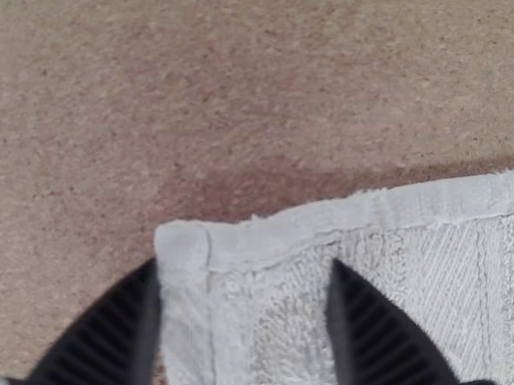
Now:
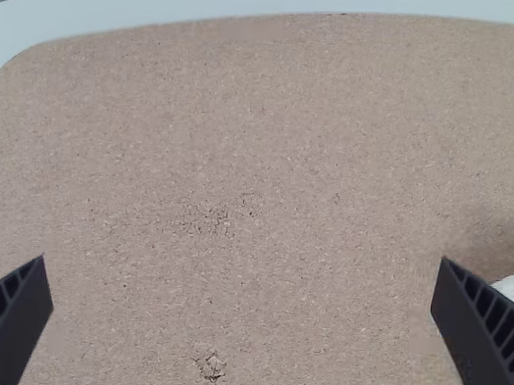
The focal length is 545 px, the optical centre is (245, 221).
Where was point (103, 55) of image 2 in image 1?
out of view
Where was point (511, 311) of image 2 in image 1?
on the gripper
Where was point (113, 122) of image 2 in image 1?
out of view
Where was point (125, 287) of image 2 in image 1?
out of view
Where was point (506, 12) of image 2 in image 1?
out of view
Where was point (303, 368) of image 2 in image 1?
out of view
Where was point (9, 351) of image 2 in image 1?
on the gripper
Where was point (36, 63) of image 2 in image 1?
out of view
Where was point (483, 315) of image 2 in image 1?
on the gripper
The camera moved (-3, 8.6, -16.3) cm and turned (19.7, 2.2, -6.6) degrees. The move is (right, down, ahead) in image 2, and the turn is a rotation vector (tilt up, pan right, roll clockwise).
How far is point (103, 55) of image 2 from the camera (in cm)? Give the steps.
Match in image 1: out of view, so can't triangulate
Depth ≈ 28.4 cm
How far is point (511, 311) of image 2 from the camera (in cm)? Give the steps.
Match in image 1: it moves with the camera, so can't triangulate
Depth ≈ 9.9 cm
